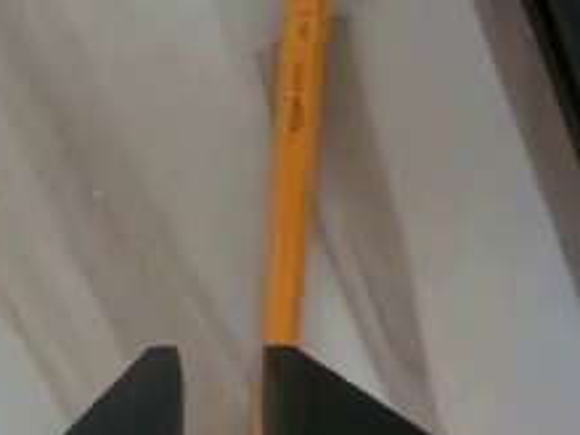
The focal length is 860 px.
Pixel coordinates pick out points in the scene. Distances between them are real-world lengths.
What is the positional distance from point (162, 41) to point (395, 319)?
0.234ft

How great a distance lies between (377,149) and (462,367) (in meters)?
0.048

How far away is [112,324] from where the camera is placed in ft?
0.566

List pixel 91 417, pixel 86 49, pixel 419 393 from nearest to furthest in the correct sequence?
pixel 91 417 < pixel 86 49 < pixel 419 393

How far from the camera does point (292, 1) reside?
161 mm

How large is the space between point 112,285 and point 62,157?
0.090ft

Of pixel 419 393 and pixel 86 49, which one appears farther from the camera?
pixel 419 393

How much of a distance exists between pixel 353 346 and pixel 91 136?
0.067m

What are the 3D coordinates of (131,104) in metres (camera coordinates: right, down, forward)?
(-0.031, -0.022, 0.163)

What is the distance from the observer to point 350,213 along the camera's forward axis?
172 millimetres

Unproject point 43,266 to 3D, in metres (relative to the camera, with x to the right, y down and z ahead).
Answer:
(-0.050, 0.010, 0.169)

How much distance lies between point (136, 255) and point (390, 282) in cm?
5.0

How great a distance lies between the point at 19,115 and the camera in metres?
0.162

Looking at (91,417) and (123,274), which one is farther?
(123,274)

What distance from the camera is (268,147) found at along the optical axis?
0.550ft

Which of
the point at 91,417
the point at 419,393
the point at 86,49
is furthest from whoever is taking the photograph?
the point at 419,393

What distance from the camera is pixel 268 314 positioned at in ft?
0.569

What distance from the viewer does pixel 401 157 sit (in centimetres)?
17.0

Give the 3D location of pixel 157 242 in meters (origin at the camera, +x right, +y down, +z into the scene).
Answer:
(-0.027, 0.005, 0.170)

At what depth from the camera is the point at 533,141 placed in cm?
17.2

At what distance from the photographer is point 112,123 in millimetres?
164
